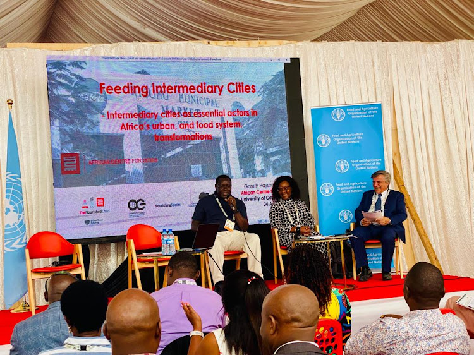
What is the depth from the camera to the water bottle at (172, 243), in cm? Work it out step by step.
Opposite edges: (170, 229), (172, 255)
True span parallel to the image plane ≈ 23.6 cm
Span in pixels = √((172 − 170)² + (255 − 229)²) = 26 px
Focal length ≈ 590 px
Distance from the camera = focal length × true span ÷ span in pixels = 590 × 23.6 ÷ 26 = 535.5 cm
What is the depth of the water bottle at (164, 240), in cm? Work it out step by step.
Opposite edges: (164, 229), (164, 255)
True span parallel to the image plane ≈ 24.2 cm
Span in pixels = 255 − 229 = 26 px
Distance from the camera = focal length × true span ÷ span in pixels = 590 × 24.2 ÷ 26 = 549.2 cm
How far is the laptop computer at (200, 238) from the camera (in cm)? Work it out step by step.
Opposite edges: (182, 249), (218, 224)
True span parallel to the image plane ≈ 39.9 cm
Span in pixels = √((218 − 182)² + (249 − 224)²) = 44 px
Distance from the camera = focal length × true span ÷ span in pixels = 590 × 39.9 ÷ 44 = 535.0 cm
